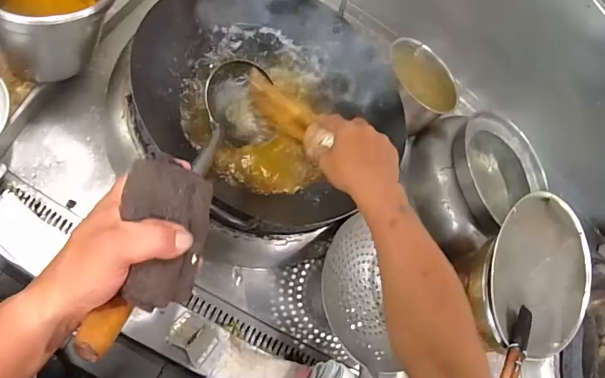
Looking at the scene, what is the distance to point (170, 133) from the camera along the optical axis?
0.60 meters

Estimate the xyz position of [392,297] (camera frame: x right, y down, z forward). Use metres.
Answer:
(0.092, 0.107, 0.429)

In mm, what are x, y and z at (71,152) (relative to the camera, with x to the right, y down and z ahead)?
(-394, -68, 683)

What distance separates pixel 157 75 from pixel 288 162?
0.24m

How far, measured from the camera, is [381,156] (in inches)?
19.15

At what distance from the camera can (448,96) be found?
0.95 metres

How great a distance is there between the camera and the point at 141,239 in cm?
27.3

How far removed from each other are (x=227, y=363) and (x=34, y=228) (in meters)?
0.36

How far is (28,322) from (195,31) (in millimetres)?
553

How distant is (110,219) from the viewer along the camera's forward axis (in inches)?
11.38

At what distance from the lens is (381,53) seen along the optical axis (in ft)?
2.52

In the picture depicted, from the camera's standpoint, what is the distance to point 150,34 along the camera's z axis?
0.60 m

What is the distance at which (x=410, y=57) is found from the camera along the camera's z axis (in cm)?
98.5

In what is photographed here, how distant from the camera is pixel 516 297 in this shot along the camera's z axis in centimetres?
71.4

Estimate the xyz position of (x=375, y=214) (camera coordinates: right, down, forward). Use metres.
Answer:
(0.076, 0.026, 0.451)
